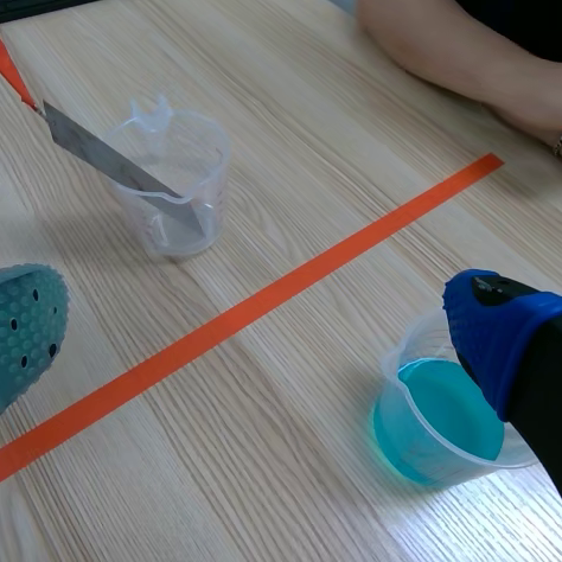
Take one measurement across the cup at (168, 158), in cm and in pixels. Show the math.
Actual span ≈ 13.2 cm
Edge pixels: (160, 96), (183, 257)
Span in pixels = √((183 - 160)² + (257 - 96)²) = 163 px
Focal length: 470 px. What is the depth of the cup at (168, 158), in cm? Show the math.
Depth = focal length × actual span / span in pixels = 470 × 13.2 / 163 = 38.1 cm
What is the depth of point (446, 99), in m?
0.54
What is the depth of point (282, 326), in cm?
36.4
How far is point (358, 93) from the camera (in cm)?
53.9
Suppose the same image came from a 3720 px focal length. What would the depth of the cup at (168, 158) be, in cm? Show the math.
Depth = focal length × actual span / span in pixels = 3720 × 13.2 / 163 = 301.3 cm
